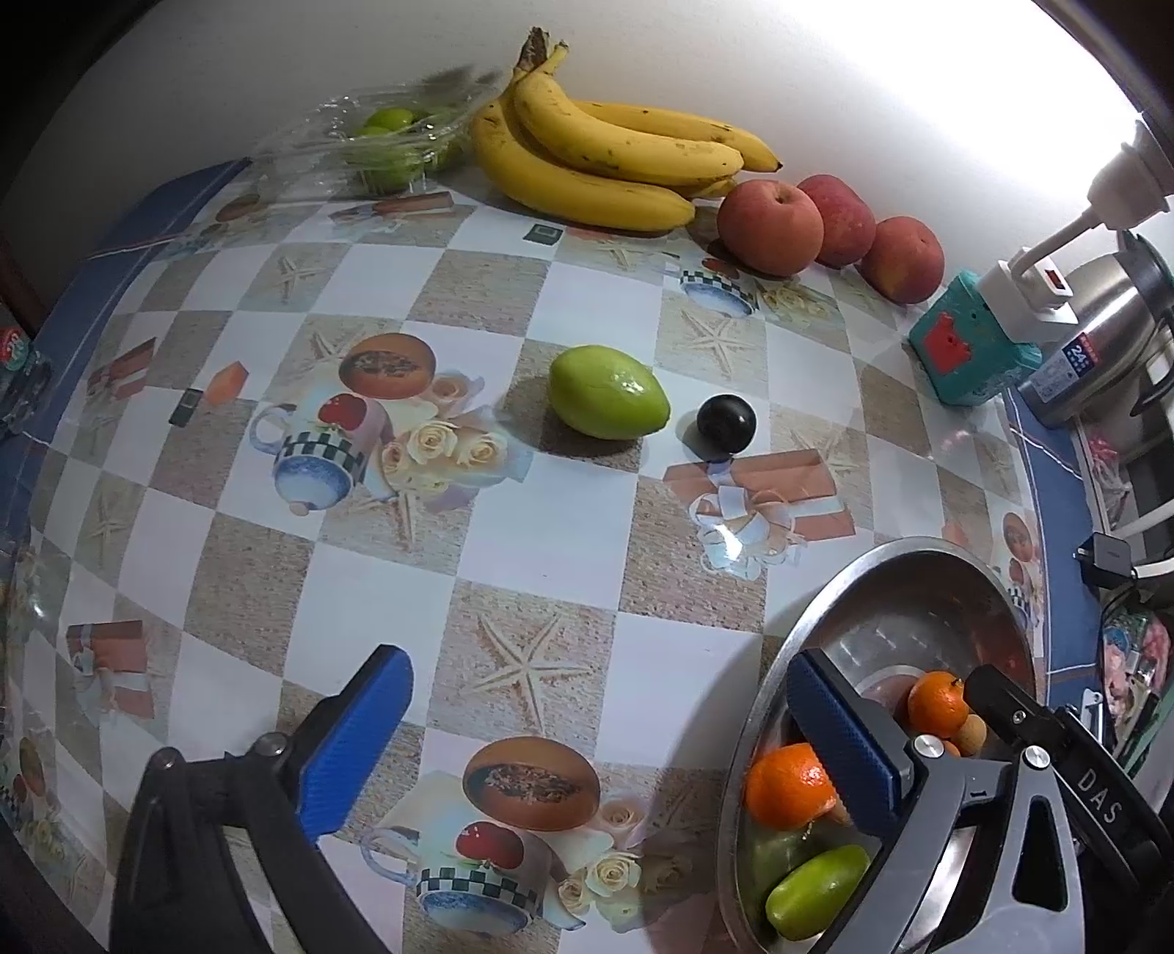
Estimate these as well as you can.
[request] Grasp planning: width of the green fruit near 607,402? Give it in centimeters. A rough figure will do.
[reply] It measures about 5 centimeters.
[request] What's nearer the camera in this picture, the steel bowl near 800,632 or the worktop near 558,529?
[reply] The steel bowl, by the look of it.
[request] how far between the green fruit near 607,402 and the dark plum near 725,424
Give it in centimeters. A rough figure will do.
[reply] I'd say 6 centimeters.
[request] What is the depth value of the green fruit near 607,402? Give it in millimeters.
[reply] Estimated at 178 millimeters.
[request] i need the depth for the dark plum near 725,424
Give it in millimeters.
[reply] It's roughly 197 millimeters from the lens.
